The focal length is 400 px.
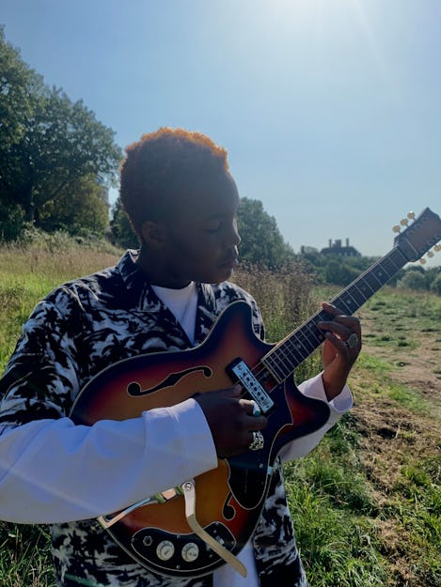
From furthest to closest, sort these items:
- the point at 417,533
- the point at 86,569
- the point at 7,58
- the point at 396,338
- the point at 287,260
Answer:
1. the point at 7,58
2. the point at 396,338
3. the point at 287,260
4. the point at 417,533
5. the point at 86,569

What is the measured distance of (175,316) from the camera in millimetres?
1352

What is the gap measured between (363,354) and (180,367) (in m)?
7.09

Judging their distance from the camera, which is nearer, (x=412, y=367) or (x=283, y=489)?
(x=283, y=489)

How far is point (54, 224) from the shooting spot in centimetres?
2466

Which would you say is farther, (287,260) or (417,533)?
(287,260)

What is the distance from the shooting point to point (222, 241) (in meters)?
1.35

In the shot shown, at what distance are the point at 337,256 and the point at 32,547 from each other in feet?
124

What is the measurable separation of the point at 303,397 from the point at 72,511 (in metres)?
0.82

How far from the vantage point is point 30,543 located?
211 centimetres

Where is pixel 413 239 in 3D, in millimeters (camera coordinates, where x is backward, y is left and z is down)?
(-1990, -966, -269)

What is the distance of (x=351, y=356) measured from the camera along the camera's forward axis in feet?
4.93

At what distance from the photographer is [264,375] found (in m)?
1.37

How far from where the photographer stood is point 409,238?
6.55 feet

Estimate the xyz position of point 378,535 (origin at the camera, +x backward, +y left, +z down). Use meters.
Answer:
(-2.62, -1.04, 1.59)

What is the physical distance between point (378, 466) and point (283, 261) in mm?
3940

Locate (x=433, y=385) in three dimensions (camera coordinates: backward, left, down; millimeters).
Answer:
(-5828, -3134, 1352)

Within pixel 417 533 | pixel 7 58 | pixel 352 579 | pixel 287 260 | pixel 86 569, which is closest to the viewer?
pixel 86 569

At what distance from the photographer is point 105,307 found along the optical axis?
1.19 meters

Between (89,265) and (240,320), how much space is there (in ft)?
23.3

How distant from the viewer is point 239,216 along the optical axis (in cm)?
2236

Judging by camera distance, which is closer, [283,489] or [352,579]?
[283,489]

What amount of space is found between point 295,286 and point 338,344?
4102 millimetres
